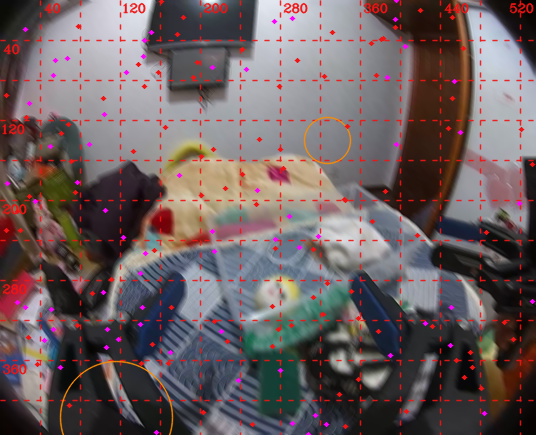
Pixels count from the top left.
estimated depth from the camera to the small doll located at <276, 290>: 21 centimetres
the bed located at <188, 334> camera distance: 20 centimetres
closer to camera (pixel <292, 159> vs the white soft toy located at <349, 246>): the white soft toy located at <349, 246>
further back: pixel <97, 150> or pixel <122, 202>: pixel <97, 150>
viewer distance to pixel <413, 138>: 172 centimetres
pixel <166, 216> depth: 56 centimetres
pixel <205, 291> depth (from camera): 25 centimetres
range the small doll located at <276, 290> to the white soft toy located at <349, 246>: 12 centimetres
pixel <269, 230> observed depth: 33 centimetres
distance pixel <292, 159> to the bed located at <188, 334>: 82 centimetres
